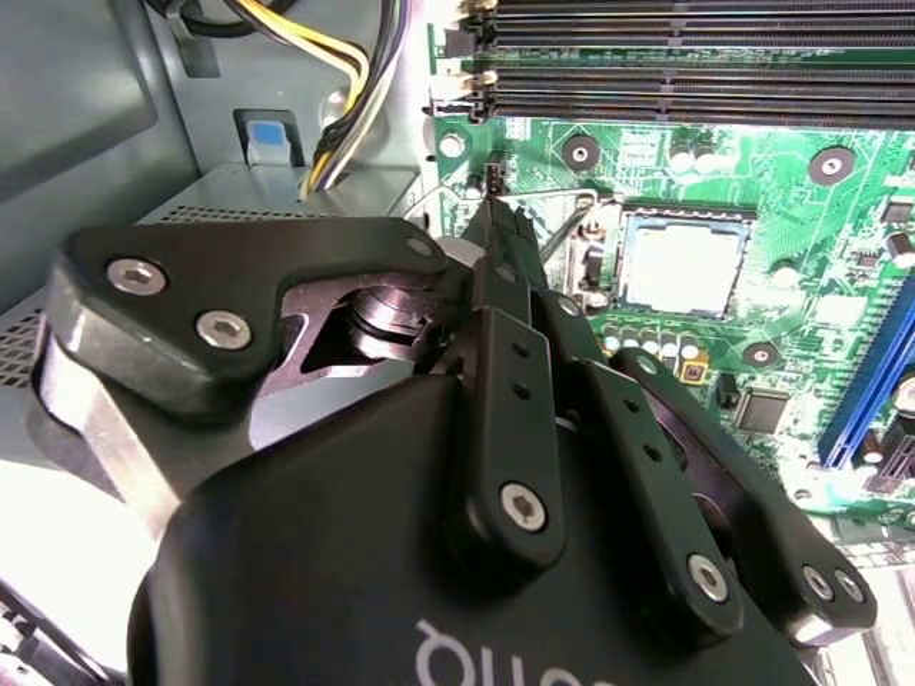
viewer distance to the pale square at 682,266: 0.196 meters
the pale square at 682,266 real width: 0.039 meters
